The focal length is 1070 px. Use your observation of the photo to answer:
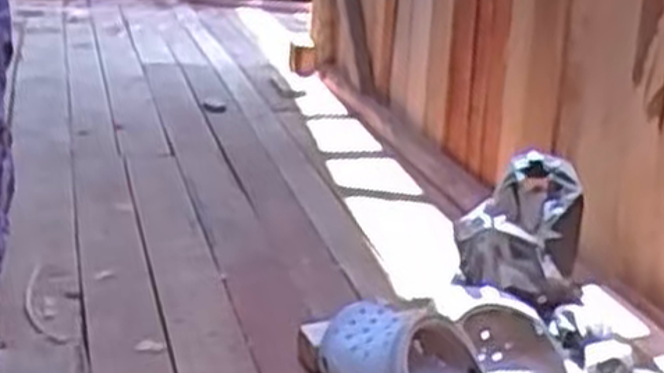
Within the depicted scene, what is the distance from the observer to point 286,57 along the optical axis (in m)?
2.514

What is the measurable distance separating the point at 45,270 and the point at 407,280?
1.898 ft

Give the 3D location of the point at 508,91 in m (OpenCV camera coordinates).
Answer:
(0.282, -0.152, 1.693)

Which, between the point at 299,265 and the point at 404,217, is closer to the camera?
the point at 299,265

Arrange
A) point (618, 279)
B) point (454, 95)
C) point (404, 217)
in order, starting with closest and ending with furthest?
point (618, 279), point (404, 217), point (454, 95)

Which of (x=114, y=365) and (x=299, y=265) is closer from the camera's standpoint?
(x=114, y=365)

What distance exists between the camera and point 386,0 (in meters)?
2.148

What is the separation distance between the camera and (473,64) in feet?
5.974

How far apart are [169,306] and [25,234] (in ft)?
0.908

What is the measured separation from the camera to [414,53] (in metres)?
2.091

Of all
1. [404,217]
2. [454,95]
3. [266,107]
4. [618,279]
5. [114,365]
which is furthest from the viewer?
[266,107]

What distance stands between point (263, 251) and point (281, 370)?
1.154 ft

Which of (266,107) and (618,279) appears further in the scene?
(266,107)

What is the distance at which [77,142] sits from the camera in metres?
1.973

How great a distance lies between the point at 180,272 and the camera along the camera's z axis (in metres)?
1.501

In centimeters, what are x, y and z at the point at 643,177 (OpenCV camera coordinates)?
(39.4, -1.1, 132.9)

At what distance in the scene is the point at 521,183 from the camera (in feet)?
4.222

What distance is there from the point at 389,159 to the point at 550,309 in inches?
29.71

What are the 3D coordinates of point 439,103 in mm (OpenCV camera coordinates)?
(206, -159, 2048)

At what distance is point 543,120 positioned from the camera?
168.7cm

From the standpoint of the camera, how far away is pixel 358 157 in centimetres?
201.5

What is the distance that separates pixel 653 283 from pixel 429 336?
353mm

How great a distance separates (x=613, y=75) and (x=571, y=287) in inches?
12.75
